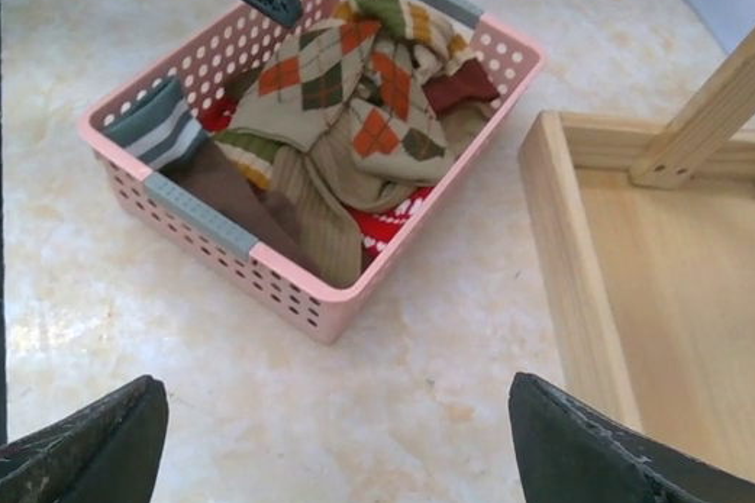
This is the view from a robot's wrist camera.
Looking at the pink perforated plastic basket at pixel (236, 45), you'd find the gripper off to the right in this shot.
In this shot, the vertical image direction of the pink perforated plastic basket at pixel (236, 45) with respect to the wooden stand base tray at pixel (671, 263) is up.
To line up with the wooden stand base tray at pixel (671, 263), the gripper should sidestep right.
